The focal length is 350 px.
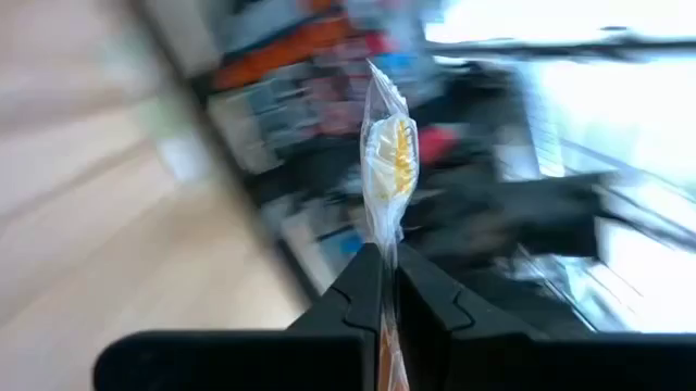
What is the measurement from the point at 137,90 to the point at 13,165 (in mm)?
200

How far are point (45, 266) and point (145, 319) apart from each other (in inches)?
3.40

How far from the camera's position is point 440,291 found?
72mm

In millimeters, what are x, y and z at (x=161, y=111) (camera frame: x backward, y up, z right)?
(-437, 108, -236)

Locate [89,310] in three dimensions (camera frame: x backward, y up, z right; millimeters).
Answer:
(-246, -80, -184)

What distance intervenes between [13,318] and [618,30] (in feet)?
7.540

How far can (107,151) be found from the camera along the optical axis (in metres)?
0.323

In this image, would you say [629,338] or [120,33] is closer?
[629,338]

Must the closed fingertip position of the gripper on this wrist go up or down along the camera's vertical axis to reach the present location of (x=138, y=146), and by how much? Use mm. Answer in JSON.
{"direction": "up", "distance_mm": 73}

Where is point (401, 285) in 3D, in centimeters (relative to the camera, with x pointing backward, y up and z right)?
(-8.5, -2.1, 1.3)

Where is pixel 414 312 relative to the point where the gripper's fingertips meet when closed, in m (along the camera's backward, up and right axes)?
(0.034, -0.006, 0.003)

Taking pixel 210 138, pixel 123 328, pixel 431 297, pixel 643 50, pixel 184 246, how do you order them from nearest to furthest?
pixel 431 297 < pixel 123 328 < pixel 184 246 < pixel 210 138 < pixel 643 50

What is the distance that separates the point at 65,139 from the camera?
0.933ft

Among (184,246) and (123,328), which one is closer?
(123,328)

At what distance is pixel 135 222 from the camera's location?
321 mm

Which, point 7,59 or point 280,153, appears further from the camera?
point 280,153

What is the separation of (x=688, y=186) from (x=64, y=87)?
3576mm

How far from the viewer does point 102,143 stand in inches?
12.67

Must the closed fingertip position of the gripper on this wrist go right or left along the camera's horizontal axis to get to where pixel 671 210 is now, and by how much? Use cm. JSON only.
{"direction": "right", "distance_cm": 251.8}

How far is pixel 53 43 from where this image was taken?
1.030 ft

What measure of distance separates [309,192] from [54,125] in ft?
1.029

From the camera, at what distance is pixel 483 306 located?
0.065 m

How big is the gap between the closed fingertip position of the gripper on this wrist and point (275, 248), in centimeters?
49.3

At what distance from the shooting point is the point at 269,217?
1.879ft

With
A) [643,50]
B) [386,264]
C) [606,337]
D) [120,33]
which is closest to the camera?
[606,337]

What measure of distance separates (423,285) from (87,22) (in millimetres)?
466

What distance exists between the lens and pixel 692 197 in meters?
2.576
